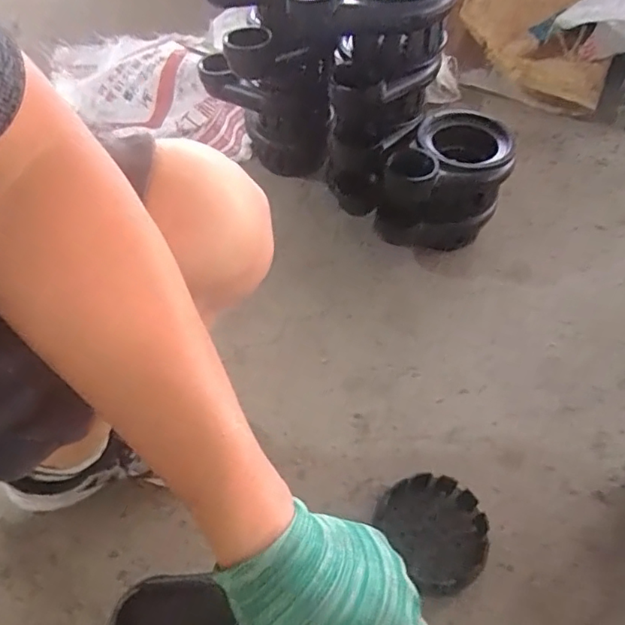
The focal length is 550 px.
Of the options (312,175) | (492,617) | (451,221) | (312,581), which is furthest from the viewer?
(312,175)

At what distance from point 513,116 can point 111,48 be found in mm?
825

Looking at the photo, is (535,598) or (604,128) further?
(604,128)

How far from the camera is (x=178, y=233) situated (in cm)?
34.4

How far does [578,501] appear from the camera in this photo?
701 millimetres

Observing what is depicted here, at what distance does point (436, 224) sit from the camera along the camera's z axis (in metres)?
0.861

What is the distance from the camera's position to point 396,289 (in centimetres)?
87.2

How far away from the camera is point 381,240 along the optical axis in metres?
0.903

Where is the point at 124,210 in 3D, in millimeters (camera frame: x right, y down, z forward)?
(-96, -52, 282)

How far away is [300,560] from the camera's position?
0.929ft

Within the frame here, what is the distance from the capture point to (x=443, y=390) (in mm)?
785

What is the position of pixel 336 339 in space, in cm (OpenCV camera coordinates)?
(3.7, 4.0, 82.7)

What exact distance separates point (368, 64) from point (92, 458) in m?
0.624

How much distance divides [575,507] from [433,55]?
0.621 metres

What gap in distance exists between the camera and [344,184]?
0.888 m

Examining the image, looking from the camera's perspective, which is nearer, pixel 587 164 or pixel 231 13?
pixel 587 164

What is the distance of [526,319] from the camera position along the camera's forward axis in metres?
0.849

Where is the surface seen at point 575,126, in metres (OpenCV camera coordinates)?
(0.521, -0.368, 1.093)

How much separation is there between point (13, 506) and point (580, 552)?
0.692 metres

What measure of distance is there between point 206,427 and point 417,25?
642 mm

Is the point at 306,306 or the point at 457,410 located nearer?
the point at 457,410

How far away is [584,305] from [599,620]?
0.441m

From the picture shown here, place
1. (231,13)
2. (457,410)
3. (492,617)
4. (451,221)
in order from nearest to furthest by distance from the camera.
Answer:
(492,617)
(457,410)
(451,221)
(231,13)
